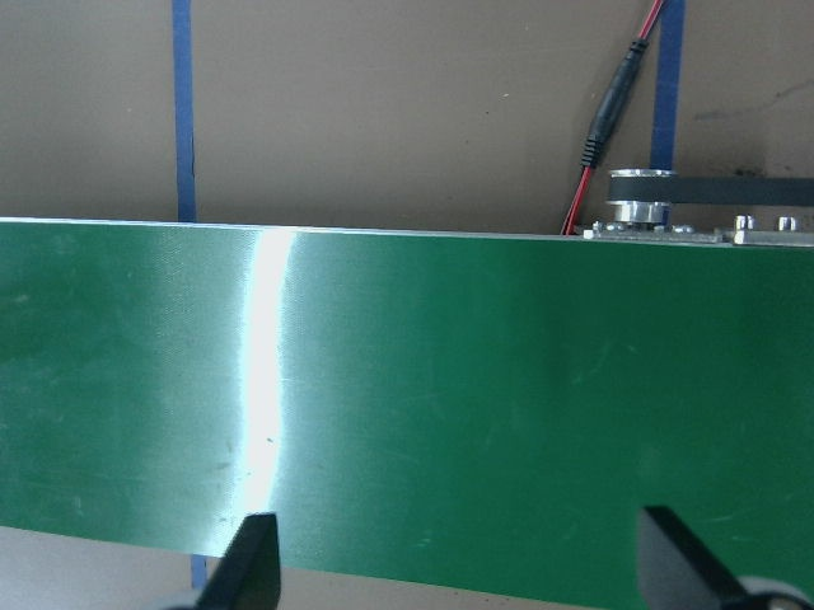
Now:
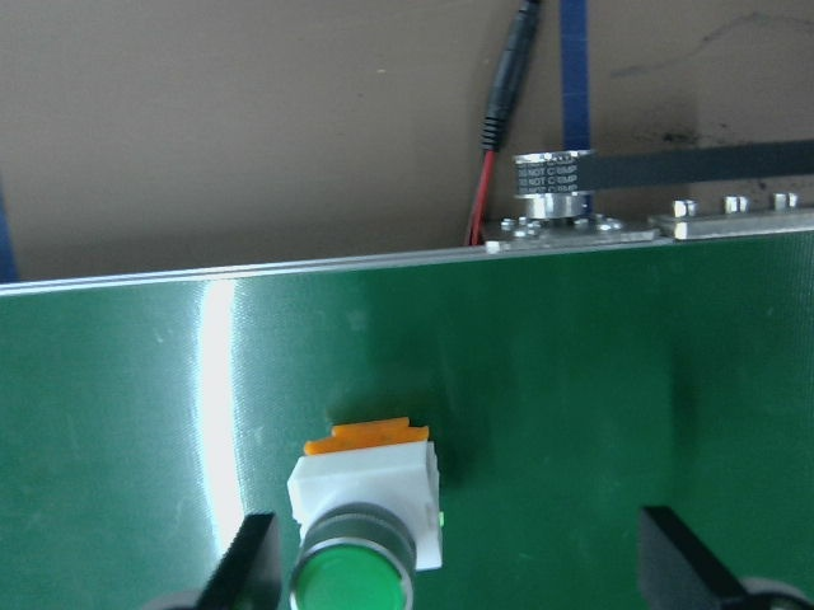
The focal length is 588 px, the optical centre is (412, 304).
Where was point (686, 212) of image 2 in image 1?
[745, 225]
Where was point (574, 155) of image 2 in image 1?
[659, 174]
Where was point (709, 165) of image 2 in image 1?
[767, 191]
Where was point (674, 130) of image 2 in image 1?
[745, 167]
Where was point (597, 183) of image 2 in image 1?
[676, 197]
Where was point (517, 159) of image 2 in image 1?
[612, 173]
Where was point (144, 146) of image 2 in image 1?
[311, 135]
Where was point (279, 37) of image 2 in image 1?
[430, 61]
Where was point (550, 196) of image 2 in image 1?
[635, 203]
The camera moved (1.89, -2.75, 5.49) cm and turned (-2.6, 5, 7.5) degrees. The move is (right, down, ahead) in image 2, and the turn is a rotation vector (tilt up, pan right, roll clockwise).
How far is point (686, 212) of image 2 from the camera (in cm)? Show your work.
Same point in image 1: (745, 225)
Lens distortion: small
Corrected for the turn = (745, 225) rotated by (2.6, -5, -7.5) degrees = (669, 164)
Shift in y = 164 - 212 = -48 px
Pixels from centre = 164 - 304 = -140 px
Depth = (focal length * move down - pixels from centre * move ahead) / shift = (588 * (-2.75) - (-140) * 5.49) / (-48) = (-1617 - (-768.6)) / (-48) = -848.4 / (-48) = 17.7 cm
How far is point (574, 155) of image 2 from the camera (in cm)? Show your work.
Same point in image 1: (659, 174)
Lens distortion: small
Corrected for the turn = (659, 174) rotated by (2.6, -5, -7.5) degrees = (583, 123)
Shift in y = 123 - 155 = -32 px
Pixels from centre = 123 - 304 = -181 px
Depth = (focal length * move down - pixels from centre * move ahead) / shift = (588 * (-2.75) - (-181) * 5.49) / (-32) = (-1617 - (-993.69)) / (-32) = -623.31 / (-32) = 19.5 cm
